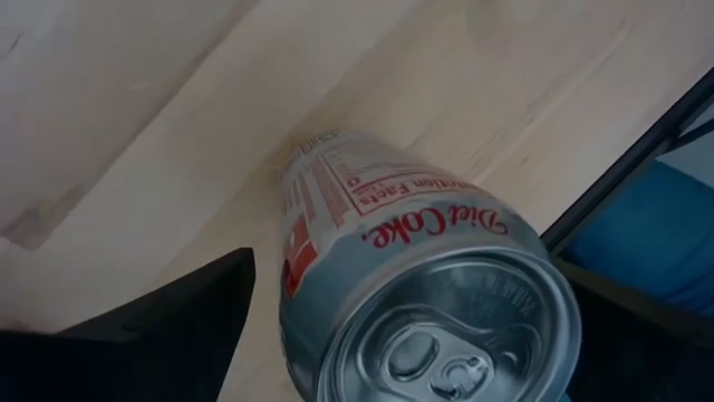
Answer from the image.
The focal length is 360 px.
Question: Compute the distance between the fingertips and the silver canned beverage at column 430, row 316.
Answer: Distance from the fingertips to the silver canned beverage at column 430, row 316: 1.7 inches.

